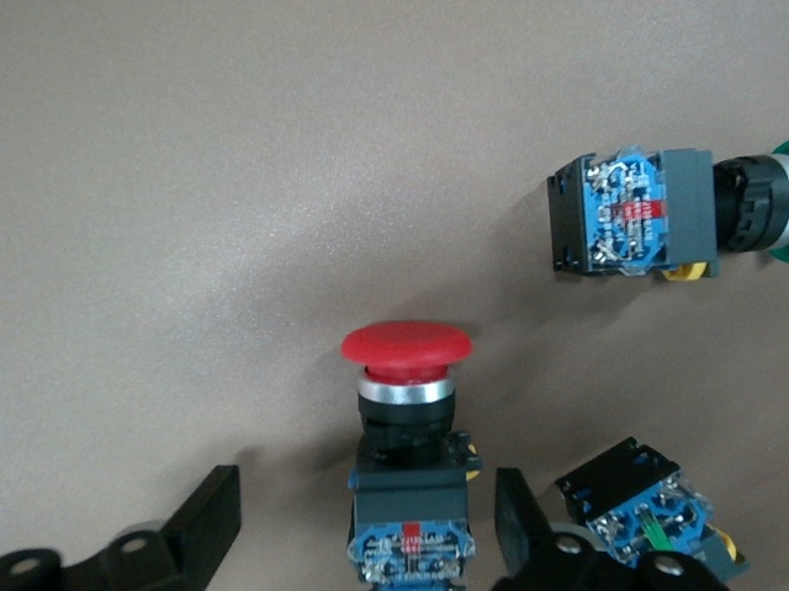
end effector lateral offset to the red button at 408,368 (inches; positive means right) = 0.5
